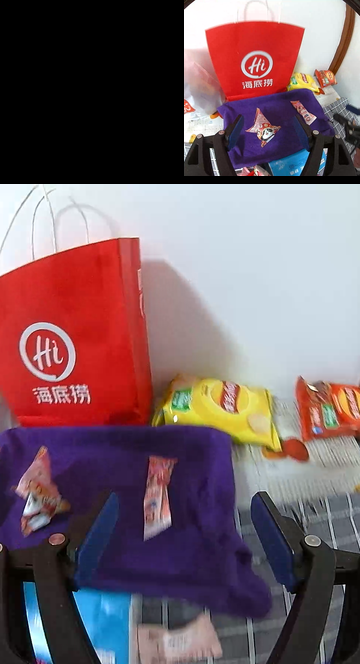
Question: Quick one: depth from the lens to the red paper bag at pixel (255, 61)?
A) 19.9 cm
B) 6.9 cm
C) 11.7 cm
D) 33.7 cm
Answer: A) 19.9 cm

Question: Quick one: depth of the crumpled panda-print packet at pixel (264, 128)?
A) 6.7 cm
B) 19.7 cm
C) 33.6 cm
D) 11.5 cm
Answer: B) 19.7 cm

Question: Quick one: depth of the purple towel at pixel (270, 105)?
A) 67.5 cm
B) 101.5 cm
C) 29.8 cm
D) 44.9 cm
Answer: C) 29.8 cm

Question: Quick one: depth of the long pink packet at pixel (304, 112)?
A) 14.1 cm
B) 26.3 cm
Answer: B) 26.3 cm

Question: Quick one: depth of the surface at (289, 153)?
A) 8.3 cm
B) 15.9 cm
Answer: B) 15.9 cm

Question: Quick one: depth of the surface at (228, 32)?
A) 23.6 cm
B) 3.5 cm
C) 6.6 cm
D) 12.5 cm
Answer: D) 12.5 cm

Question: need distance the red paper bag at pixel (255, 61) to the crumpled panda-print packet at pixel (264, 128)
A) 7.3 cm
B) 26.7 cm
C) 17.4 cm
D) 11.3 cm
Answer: C) 17.4 cm

